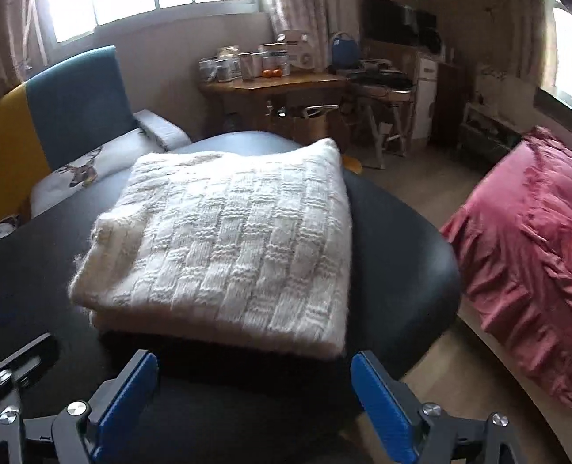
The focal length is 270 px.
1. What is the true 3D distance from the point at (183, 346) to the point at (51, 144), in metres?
About 1.052 m
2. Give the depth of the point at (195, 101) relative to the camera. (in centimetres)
About 128.3 cm
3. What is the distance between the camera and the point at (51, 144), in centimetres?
About 72.0 cm
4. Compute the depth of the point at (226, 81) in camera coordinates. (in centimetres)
About 112.7 cm
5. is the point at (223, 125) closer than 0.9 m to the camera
Nope
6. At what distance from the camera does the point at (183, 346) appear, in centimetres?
About 21.4 cm
